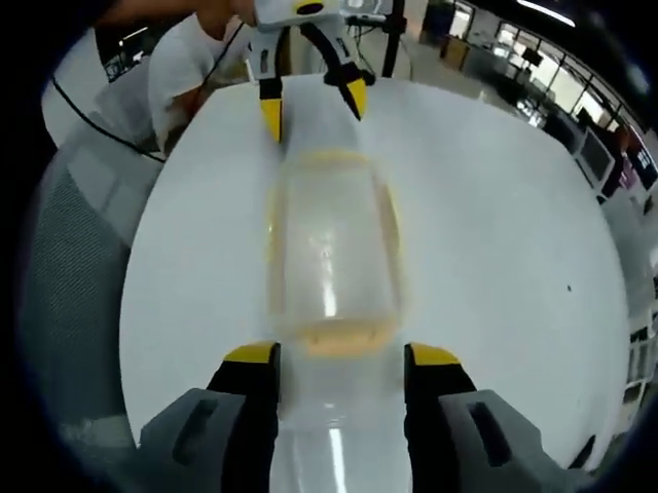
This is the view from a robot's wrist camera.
- If you measured straight from the surface at 369,384 to the surface at 189,202 with a ruler, what would you get?
- 252 mm
- If you measured straight from the surface at 232,131 to the surface at 409,263 with a ruler, what would you get?
- 289 mm
- If you measured straight from the surface at 176,240 to the surface at 445,178 with a ruler, what would you get?
- 310 mm
